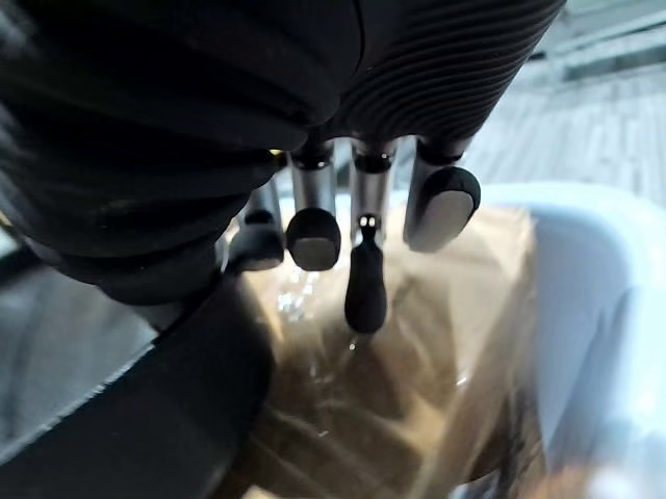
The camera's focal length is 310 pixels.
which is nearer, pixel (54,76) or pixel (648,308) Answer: Pixel (54,76).
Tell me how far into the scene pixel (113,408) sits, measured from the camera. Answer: 7.0 cm.
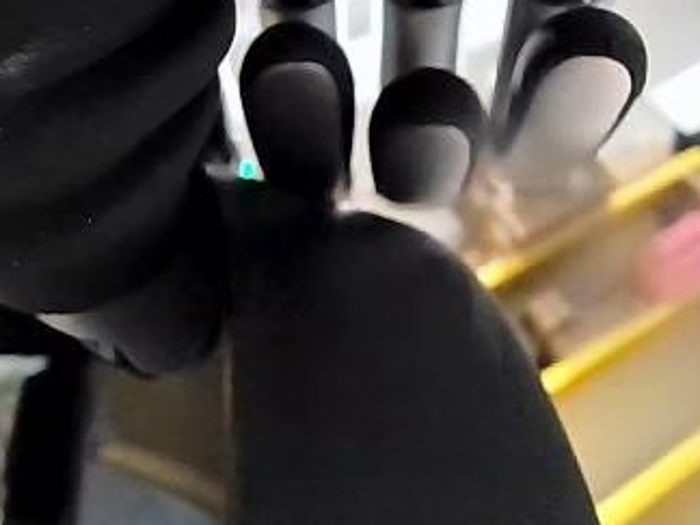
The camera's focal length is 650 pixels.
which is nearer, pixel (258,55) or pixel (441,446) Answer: Pixel (441,446).
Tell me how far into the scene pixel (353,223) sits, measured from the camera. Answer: 10.3 cm.
